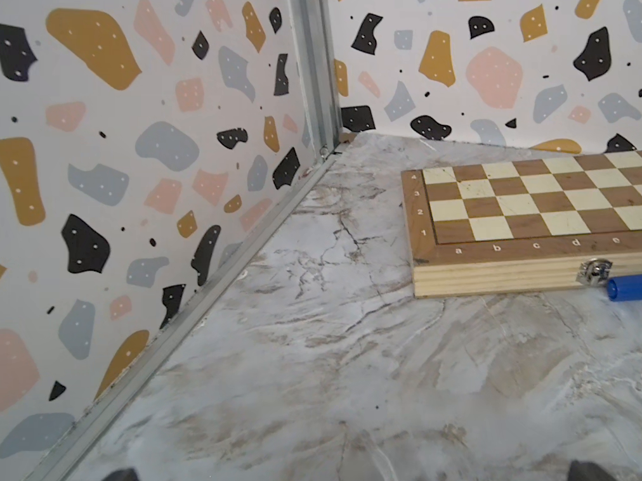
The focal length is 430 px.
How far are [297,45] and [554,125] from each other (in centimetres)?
29.5

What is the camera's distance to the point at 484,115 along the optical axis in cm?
46.8

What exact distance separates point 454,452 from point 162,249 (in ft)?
0.903

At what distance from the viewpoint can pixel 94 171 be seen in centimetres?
31.4

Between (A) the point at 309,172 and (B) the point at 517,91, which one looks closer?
(B) the point at 517,91

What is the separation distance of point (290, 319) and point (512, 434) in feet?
0.512

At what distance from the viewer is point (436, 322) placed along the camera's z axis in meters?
0.276

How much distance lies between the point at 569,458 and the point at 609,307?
0.109 m

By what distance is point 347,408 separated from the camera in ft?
0.791

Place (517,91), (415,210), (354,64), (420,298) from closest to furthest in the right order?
(420,298), (415,210), (517,91), (354,64)

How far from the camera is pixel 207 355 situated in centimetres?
29.0

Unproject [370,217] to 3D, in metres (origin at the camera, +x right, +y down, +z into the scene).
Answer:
(0.045, -0.018, 0.379)

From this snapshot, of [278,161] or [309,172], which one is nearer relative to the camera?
[278,161]

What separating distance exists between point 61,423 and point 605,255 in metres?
0.387

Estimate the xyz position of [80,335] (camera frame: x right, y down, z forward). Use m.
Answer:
(-0.171, 0.065, 0.322)

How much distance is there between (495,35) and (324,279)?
297mm

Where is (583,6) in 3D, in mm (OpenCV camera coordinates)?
(242, -200, 376)

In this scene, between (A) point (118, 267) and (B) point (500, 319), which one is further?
(A) point (118, 267)

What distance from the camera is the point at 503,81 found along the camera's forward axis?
44.2 cm

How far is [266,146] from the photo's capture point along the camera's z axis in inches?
18.82

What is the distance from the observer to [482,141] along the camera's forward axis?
19.09 inches

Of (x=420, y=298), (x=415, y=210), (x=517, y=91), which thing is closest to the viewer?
(x=420, y=298)

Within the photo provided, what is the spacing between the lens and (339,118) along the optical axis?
54.9cm
